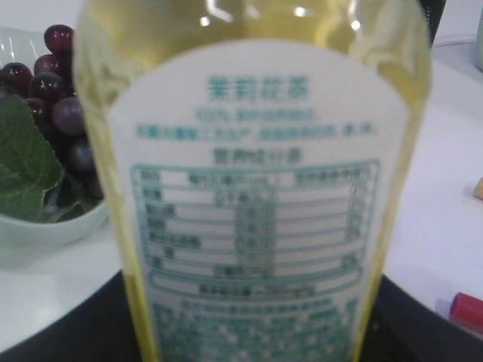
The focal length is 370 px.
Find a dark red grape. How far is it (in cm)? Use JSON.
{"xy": [68, 115], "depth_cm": 18.3}
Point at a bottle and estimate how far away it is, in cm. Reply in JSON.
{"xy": [253, 124], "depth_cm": 5.0}
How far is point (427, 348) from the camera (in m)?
0.06
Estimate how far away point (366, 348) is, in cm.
7.9
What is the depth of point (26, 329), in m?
0.15
